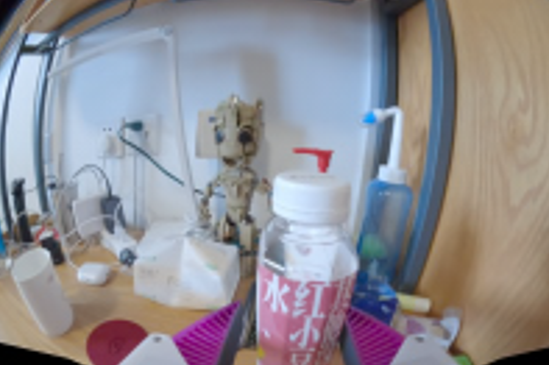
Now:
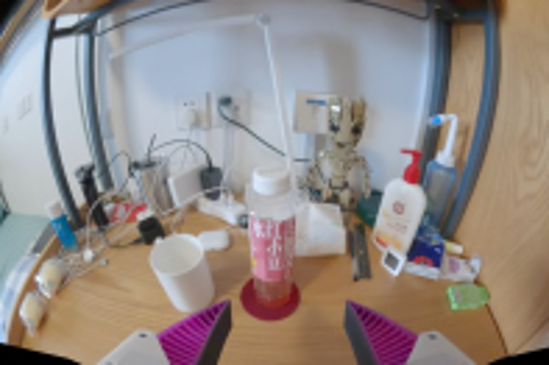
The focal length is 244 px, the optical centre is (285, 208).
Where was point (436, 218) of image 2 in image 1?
[387, 264]
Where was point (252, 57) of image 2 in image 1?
[166, 77]
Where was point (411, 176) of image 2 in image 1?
hidden
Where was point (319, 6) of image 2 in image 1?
[239, 18]
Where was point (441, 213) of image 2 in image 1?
[395, 255]
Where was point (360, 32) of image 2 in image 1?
[284, 39]
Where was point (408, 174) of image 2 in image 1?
hidden
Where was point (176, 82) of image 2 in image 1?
[101, 107]
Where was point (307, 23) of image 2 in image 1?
[225, 36]
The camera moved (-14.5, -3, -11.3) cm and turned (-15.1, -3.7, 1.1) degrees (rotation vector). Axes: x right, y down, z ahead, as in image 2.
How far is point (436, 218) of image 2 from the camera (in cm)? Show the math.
Same point in image 1: (387, 264)
Lens distortion: too large to triangulate
Depth by eye: about 41.9 cm
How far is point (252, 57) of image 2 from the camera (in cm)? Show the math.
Same point in image 1: (166, 77)
Lens distortion: too large to triangulate
Depth by eye: about 43.0 cm
